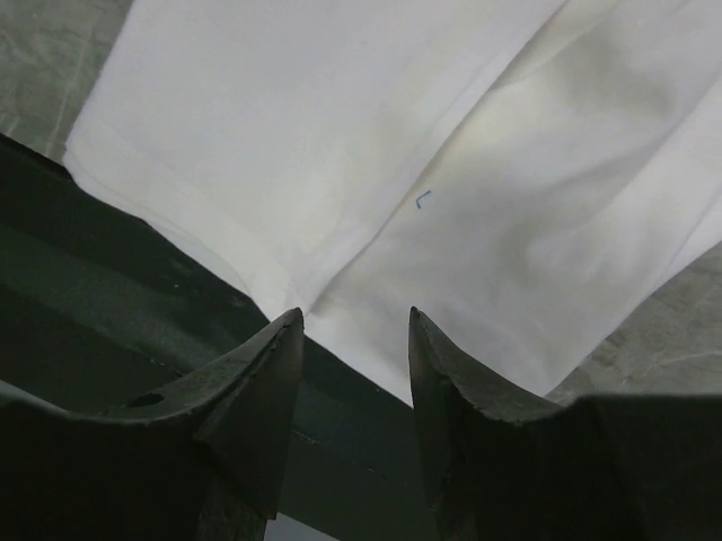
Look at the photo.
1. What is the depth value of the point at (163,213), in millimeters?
184 millimeters
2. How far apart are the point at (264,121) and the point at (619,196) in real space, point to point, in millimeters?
142 millimeters
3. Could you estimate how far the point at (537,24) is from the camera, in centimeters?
15.3 centimeters
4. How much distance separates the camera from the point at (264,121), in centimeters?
17.3 centimeters
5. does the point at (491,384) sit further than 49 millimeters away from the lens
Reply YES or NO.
YES
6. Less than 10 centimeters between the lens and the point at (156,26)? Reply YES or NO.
NO
